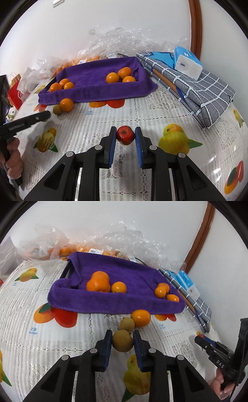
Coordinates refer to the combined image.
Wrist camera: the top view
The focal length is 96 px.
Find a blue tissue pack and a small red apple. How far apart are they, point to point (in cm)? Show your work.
Blue tissue pack: at (187, 65), depth ≈ 21.9 cm
Small red apple: at (125, 137), depth ≈ 10.0 cm
Gap across the image ≈ 23.9 cm
Depth gap = 21.9 − 10.0 = 11.9 cm
Total distance = √(gap across the image² + depth gap²) = √(23.9² + 11.9²) = 26.7 cm
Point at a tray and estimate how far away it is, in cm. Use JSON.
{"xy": [99, 93], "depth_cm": 20.2}
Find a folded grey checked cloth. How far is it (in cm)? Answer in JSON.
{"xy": [201, 95], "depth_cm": 15.3}
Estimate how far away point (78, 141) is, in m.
0.14
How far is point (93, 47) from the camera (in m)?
0.42
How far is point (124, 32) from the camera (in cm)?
38.7
